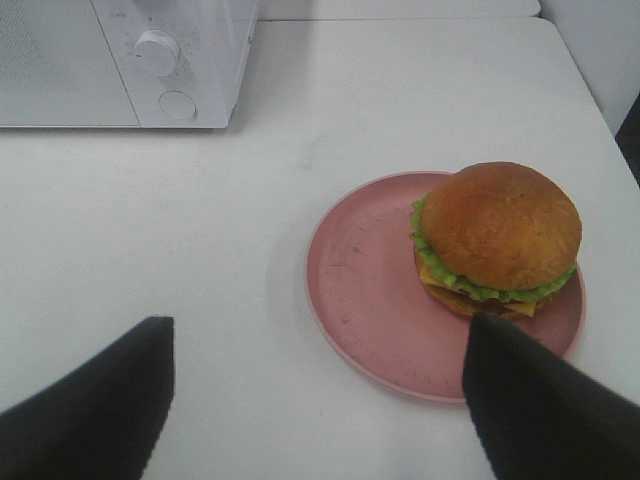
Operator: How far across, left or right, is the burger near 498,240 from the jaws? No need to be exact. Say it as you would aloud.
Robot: right by twelve centimetres
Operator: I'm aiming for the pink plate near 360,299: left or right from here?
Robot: right
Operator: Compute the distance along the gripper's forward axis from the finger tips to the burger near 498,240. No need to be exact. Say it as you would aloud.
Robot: nineteen centimetres
